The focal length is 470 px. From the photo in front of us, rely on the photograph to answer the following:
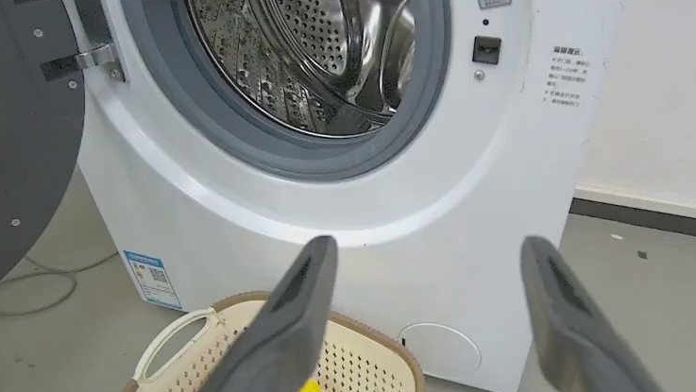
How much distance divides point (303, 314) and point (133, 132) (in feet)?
1.894

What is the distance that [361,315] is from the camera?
60.9 cm

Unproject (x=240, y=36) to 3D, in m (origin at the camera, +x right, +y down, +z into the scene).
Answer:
(-0.172, -0.259, 0.802)

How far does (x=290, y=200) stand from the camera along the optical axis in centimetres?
57.3

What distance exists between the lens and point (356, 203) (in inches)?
21.10

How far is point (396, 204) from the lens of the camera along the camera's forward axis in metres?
0.513

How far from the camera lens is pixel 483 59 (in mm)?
395

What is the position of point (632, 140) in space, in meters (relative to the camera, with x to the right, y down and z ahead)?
(0.544, -0.110, 0.828)

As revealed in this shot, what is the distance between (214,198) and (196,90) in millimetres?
133

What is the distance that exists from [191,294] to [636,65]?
837 millimetres

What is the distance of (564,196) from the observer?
41.0 centimetres

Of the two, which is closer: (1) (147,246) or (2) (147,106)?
(2) (147,106)

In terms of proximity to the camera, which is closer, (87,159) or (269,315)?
(269,315)

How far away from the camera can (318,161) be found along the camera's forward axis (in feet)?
1.733

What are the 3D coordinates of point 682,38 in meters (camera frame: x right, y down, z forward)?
(0.558, -0.269, 0.712)

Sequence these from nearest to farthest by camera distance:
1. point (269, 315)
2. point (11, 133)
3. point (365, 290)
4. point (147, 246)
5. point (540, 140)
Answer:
point (269, 315) < point (540, 140) < point (11, 133) < point (365, 290) < point (147, 246)

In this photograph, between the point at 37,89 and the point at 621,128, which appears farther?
the point at 621,128

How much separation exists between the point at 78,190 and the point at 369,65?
0.772m

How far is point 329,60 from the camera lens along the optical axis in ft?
2.844

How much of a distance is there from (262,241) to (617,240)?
72.3cm

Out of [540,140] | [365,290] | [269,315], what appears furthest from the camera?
[365,290]

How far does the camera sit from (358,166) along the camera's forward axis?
50.7 cm

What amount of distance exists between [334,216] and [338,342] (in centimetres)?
16.8
